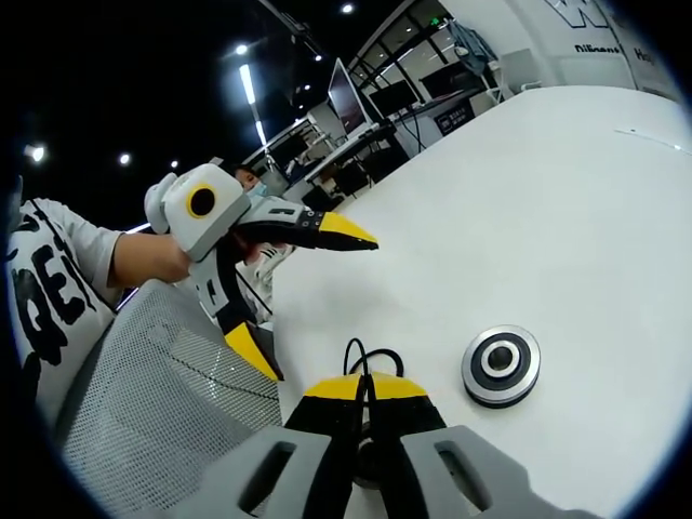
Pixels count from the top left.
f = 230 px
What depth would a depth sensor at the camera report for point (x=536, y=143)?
Approximately 23.5 cm.

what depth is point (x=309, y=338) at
Approximately 22.7 cm.

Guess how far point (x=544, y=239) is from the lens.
Approximately 13.6 cm.

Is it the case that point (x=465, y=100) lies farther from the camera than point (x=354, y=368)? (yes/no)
Yes.

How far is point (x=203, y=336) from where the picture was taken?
Approximately 23.5 cm.

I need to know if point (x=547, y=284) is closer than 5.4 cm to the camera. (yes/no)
No.

